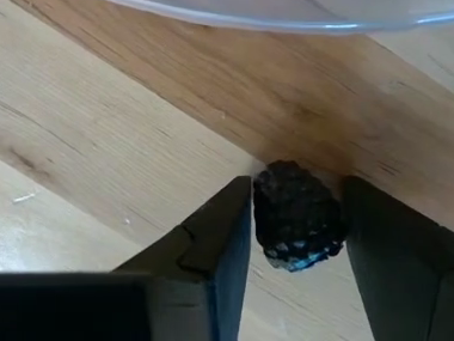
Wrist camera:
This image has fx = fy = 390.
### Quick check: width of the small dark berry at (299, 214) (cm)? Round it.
Roughly 2 cm

